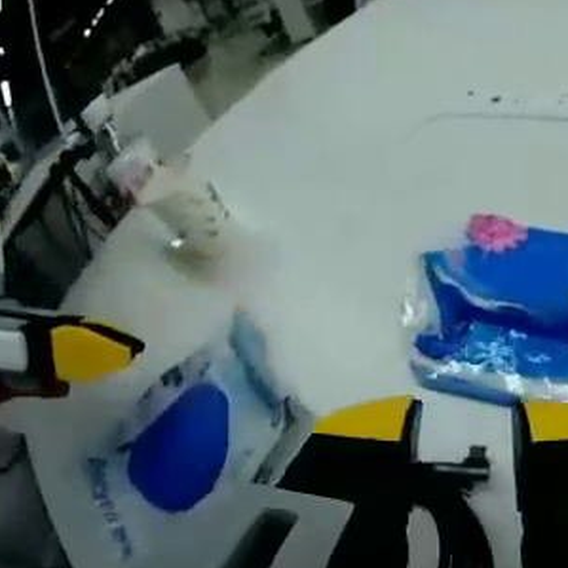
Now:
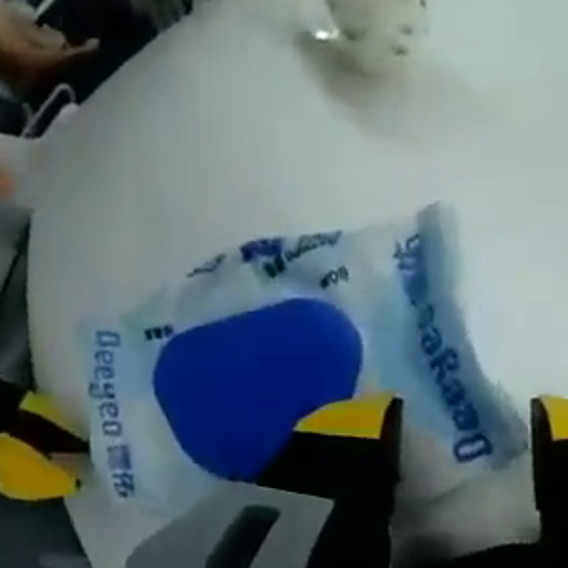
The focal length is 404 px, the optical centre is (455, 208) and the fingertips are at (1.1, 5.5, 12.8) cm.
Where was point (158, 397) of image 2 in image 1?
[134, 484]
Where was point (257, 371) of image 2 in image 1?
[180, 437]
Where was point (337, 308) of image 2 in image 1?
[210, 384]
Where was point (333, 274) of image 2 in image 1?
[204, 367]
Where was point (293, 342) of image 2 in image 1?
[193, 413]
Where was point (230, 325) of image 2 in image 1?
[162, 419]
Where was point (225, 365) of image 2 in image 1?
[164, 442]
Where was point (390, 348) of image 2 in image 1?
[240, 395]
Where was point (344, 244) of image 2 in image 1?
[206, 349]
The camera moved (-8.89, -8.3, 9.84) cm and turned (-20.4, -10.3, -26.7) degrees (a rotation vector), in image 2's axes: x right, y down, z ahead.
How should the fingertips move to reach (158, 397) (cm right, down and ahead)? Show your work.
Match in image 1: (134, 484)
Lens distortion: significant, but it mostly cancels in the depth
With the camera's turn undone = (134, 484) rotated by (20.4, 10.3, 26.7) degrees = (220, 177)
Disparity in y = 177 - 397 = -220 px
Pixels from centre = 177 - 208 = -31 px
Depth = (focal length · move down - pixels from centre · move ahead) / disparity = (404 · (-8.3) - (-31) · 9.84) / (-220) = (-3353.2 - (-305.04)) / (-220) = -3048.16 / (-220) = 13.9 cm
Right of the camera ≈ -14.3 cm
Down from the camera ≈ 9.1 cm
Offset = (right, down, depth) - fingertips = (-14.3, 9.1, 13.9) - (1.1, 5.5, 12.8) = (-15.4, 3.6, 1.1) cm
Is that point where the fingertips would close? no
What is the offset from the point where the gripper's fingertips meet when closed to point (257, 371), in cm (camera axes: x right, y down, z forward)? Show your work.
Match in image 1: (180, 437)
Lens distortion: significant, but it mostly cancels in the depth
With the camera's turn undone = (180, 437) rotated by (20.4, 10.3, 26.7) degrees = (259, 161)
Disparity in y = 161 - 371 = -210 px
Pixels from centre = 161 - 208 = -47 px
Depth = (focal length · move down - pixels from centre · move ahead) / disparity = (404 · (-8.3) - (-47) · 9.84) / (-210) = (-3353.2 - (-462.48)) / (-210) = -2890.72 / (-210) = 13.8 cm
Right of the camera ≈ -7.9 cm
Down from the camera ≈ 6.5 cm
Offset = (right, down, depth) - fingertips = (-7.9, 6.5, 13.8) - (1.1, 5.5, 12.8) = (-9.0, 1.0, 1.0) cm
Is that point where the fingertips would close? no
